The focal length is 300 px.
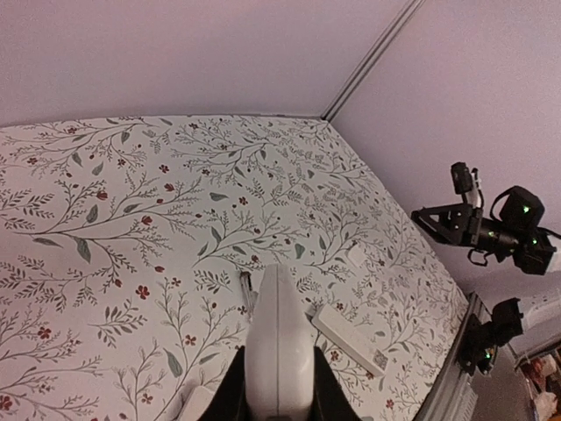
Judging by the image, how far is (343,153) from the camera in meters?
0.820

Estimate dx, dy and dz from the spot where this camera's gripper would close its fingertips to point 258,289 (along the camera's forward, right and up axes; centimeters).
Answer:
(31.0, -2.8, -6.3)

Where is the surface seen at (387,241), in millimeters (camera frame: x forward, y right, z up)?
(651, 249, -79)

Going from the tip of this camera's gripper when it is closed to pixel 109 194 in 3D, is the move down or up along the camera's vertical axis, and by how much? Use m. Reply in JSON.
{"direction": "up", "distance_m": 0.070}

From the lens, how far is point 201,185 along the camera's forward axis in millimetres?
475

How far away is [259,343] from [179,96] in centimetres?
57.2

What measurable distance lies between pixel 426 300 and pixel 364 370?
28.2cm

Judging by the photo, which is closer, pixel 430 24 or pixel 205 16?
pixel 205 16

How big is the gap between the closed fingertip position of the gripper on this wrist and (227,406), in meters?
0.036

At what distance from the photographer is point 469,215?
40.5 cm

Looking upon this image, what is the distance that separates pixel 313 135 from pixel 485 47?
0.552 m

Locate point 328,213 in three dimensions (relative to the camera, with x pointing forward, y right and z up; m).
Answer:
(0.601, 0.102, -0.013)

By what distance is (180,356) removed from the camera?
29.3 cm

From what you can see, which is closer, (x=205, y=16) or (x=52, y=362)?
(x=52, y=362)

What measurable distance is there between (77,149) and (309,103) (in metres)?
0.653

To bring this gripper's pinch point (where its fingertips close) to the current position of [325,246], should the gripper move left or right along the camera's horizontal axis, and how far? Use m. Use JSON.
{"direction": "right", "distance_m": 0.086}

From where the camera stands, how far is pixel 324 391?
0.066 m

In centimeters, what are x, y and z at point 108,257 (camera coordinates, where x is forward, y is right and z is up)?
(32.0, -20.6, -6.1)

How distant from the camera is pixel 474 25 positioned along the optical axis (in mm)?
586

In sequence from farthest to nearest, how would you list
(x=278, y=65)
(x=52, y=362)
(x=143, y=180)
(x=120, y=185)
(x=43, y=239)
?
(x=278, y=65) → (x=143, y=180) → (x=120, y=185) → (x=43, y=239) → (x=52, y=362)

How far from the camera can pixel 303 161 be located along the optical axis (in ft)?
2.234

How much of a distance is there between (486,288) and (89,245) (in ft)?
3.173

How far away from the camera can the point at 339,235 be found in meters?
0.577

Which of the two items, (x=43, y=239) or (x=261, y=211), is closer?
(x=43, y=239)

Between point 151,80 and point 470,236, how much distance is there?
599 millimetres

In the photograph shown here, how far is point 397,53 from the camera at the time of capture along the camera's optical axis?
2.506ft

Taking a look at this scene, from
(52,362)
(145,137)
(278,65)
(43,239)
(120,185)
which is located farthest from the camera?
(278,65)
